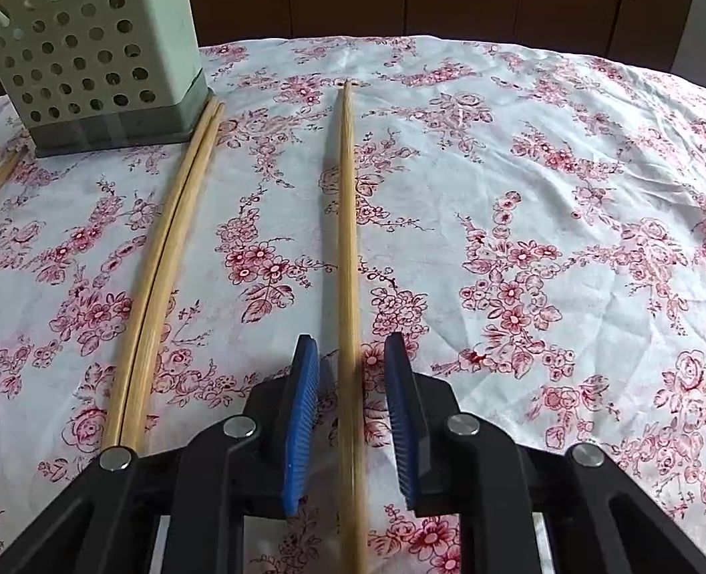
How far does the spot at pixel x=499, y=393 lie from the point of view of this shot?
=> Approximately 5 inches.
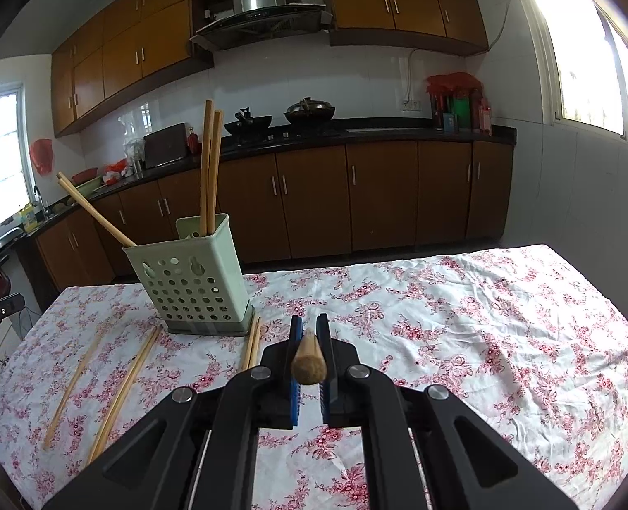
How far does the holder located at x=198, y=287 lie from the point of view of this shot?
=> Approximately 11 inches.
